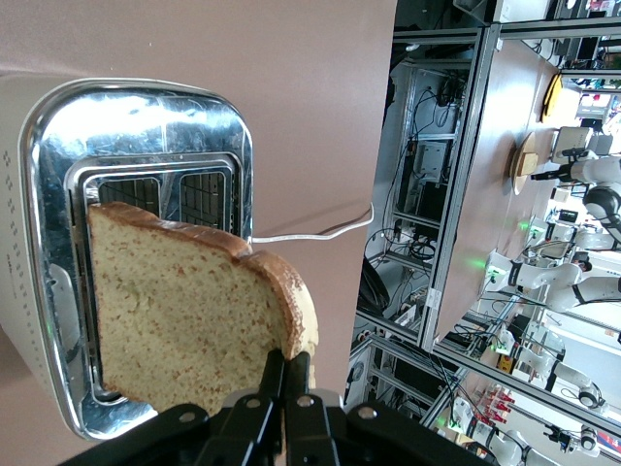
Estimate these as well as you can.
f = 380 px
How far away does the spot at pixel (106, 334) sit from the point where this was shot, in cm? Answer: 21.6
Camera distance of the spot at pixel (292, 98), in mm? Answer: 545
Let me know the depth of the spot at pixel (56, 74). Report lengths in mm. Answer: 324
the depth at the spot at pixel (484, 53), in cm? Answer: 113.1
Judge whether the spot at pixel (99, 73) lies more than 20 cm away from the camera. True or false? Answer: true
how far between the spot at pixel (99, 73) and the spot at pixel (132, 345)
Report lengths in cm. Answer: 27.5
